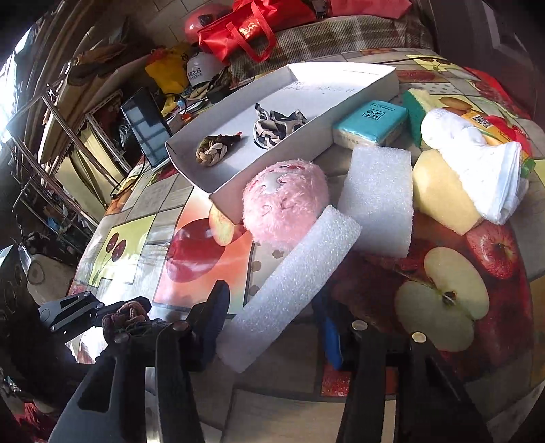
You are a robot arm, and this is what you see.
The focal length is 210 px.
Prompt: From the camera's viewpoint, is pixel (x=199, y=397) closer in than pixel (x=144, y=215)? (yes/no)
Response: yes

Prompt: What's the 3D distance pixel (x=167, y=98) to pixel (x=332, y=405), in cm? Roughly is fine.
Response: approx. 116 cm

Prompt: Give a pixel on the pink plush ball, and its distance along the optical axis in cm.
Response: (x=282, y=204), 12 cm

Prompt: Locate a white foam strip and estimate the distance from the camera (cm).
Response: (x=293, y=286), 9 cm

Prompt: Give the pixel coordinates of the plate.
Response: This photo doesn't show any plate.

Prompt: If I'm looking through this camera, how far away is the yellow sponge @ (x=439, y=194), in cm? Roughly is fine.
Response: approx. 10 cm

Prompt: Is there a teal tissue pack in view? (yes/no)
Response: yes

